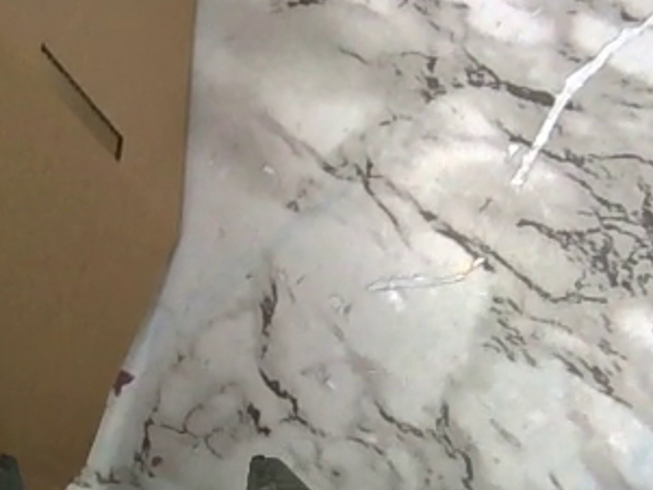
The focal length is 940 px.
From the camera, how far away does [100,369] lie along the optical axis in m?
0.166

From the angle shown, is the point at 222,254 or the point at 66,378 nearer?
the point at 66,378

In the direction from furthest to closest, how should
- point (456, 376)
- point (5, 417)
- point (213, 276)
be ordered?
point (213, 276)
point (456, 376)
point (5, 417)

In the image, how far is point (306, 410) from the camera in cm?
16.7

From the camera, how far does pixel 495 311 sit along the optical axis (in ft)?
0.533

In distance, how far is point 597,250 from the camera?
16.1 cm

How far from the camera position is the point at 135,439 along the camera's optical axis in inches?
6.91

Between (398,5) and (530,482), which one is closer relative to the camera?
(530,482)

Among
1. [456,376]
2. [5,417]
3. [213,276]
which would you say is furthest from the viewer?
[213,276]

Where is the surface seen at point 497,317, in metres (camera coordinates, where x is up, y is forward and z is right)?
(-0.012, 0.162, 0.028)

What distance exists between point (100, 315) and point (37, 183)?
0.035 meters

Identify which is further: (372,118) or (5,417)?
(372,118)

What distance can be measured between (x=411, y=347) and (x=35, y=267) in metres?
0.065

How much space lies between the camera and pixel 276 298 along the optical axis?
176 millimetres

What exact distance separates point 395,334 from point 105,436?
0.060 metres

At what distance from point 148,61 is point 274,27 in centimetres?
3.3

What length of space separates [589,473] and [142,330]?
85mm

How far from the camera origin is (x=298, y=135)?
0.187 m

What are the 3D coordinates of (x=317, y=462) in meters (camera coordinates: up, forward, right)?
(-0.038, 0.163, -0.002)

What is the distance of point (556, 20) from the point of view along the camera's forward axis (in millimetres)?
178

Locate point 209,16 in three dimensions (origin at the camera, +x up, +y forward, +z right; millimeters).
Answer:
(48, 203, -25)

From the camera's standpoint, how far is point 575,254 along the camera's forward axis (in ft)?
0.531

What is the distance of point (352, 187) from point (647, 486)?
71 mm
